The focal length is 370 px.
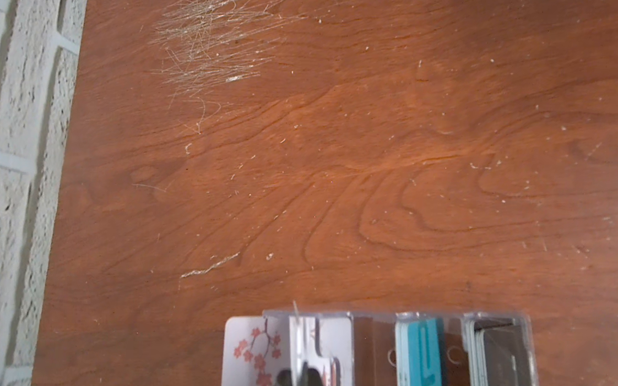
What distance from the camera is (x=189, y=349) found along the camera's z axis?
0.268 meters

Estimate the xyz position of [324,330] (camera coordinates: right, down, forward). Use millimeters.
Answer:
(6, 52, 153)

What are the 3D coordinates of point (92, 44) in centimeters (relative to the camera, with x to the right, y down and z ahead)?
(-23.4, -15.1, 38.5)

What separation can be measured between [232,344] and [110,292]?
22.2 cm

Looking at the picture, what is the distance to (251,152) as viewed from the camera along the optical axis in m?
0.283

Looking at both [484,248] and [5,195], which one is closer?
[484,248]

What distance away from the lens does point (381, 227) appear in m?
0.236

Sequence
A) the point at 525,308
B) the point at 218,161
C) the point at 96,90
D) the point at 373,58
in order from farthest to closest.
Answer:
the point at 96,90 → the point at 218,161 → the point at 373,58 → the point at 525,308

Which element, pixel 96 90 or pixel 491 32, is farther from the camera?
pixel 96 90

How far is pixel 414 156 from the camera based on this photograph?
0.237 metres

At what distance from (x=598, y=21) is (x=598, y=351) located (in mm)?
169

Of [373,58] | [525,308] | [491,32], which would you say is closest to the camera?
[525,308]

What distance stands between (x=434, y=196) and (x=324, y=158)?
78 mm

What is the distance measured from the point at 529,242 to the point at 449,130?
74 millimetres

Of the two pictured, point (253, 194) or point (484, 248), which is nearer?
point (484, 248)

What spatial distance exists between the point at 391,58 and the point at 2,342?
0.382 m

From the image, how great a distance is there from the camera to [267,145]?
0.916ft

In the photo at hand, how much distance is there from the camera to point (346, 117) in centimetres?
26.0

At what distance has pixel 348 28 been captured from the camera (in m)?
0.274

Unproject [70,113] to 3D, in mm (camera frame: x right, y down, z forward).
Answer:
(-250, -78, 375)

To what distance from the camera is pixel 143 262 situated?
30.0 cm

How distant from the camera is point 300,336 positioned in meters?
0.144

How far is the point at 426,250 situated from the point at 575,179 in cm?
8.6
